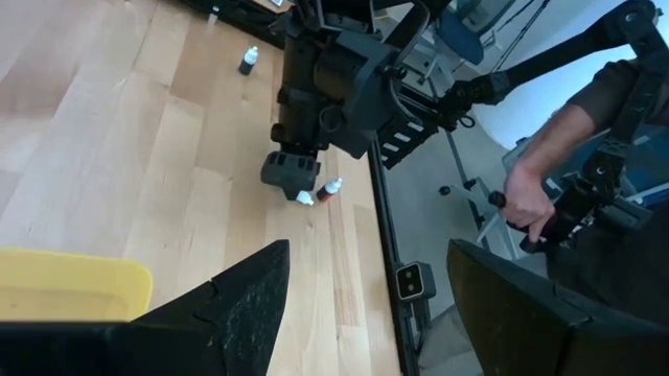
**Question:** Which way does the yellow tray at (59, 286) travel if it's shoved inward, toward the photo's middle, left or right?
1. left 2. right
**Answer:** 2. right

**Question:** Right or left: which direction should I push the yellow tray at (59, 286) to widen its gap from the photo's centre line?
1. left 2. right
**Answer:** 1. left

